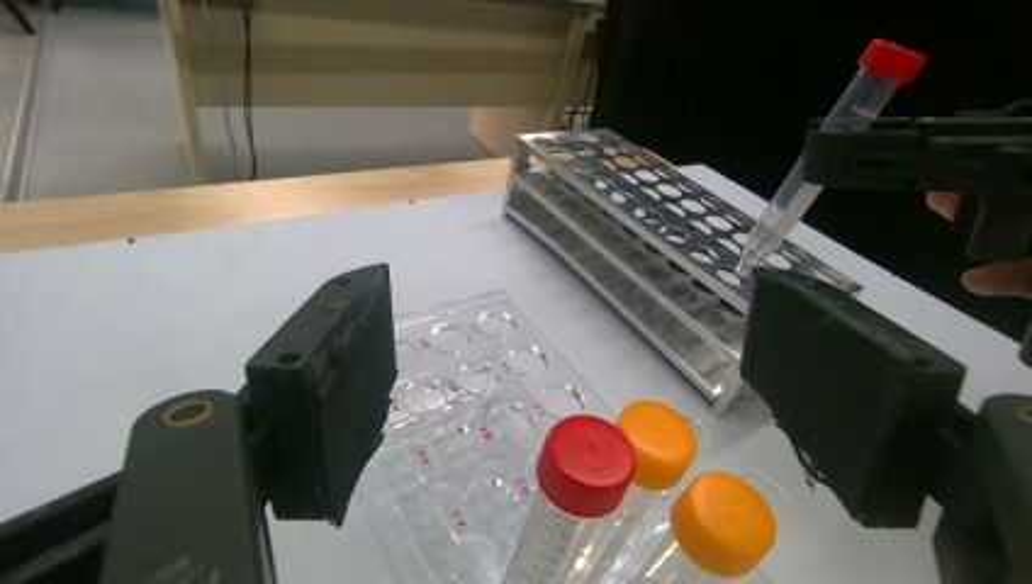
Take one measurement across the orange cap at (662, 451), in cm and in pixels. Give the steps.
Actual size ≈ 2.0 cm
Opposite edges: (648, 403), (672, 485)
Size in the image = sqrt((672 - 648)^2 + (485 - 403)^2) = 85 px
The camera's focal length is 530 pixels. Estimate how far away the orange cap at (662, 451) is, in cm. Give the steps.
Distance from the camera = focal length * actual size / size in the image = 530 * 2.0 / 85 = 12.5 cm
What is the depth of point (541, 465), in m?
0.118
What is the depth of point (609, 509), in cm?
11.5
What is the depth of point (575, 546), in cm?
12.4
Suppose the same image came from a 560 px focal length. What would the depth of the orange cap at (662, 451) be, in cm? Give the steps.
Distance from the camera = focal length * actual size / size in the image = 560 * 2.0 / 85 = 13.2 cm
